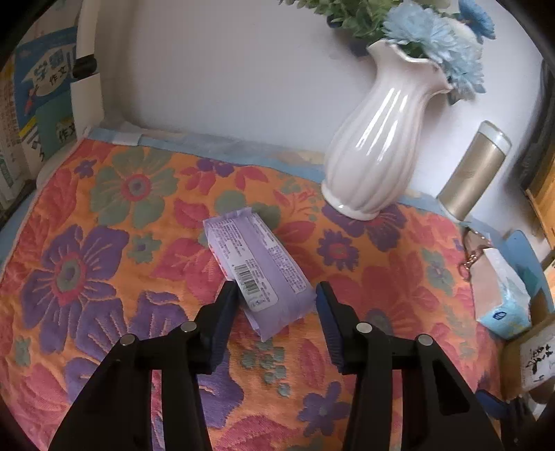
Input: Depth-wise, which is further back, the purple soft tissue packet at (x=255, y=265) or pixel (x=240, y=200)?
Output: pixel (x=240, y=200)
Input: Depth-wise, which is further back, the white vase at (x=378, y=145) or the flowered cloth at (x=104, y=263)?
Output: white vase
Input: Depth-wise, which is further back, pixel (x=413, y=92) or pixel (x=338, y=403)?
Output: pixel (x=413, y=92)
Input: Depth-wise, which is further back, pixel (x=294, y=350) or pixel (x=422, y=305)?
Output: pixel (x=422, y=305)
